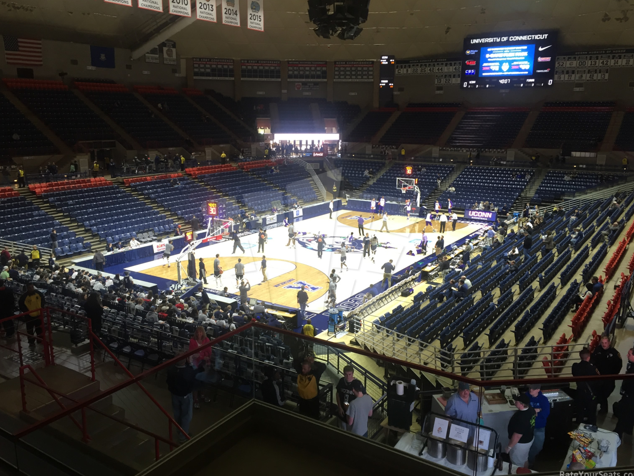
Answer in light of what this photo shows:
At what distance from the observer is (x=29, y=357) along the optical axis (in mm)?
7771

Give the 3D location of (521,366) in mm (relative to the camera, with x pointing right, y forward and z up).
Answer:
(4202, 10632, -2632)

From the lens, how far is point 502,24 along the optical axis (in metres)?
35.2

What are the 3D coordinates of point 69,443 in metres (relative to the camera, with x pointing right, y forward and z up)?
(-2.20, 4.56, -1.83)

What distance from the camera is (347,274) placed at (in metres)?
21.7

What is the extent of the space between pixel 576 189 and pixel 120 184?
2806 cm

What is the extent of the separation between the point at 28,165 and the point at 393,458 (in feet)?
99.5

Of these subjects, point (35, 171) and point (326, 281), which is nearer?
point (326, 281)

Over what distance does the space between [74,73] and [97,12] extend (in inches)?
256

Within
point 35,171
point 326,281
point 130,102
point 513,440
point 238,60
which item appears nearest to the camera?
point 513,440

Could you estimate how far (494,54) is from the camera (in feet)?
121

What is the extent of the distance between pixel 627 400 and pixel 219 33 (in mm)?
38424

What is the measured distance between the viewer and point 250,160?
39018 millimetres

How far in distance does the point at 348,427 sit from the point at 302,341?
0.90 meters

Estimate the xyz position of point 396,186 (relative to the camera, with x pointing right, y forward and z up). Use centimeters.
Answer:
(591, 3832, 380)

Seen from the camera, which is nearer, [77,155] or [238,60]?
[77,155]

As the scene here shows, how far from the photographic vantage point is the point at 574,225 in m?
23.7

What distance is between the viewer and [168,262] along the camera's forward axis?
23199mm

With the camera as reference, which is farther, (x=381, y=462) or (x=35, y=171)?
(x=35, y=171)

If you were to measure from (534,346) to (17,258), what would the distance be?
16.9m

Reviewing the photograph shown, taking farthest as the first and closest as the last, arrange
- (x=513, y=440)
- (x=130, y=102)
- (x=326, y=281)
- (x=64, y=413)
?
(x=130, y=102), (x=326, y=281), (x=513, y=440), (x=64, y=413)

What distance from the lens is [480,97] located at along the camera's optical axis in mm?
44277

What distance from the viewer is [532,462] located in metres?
4.50
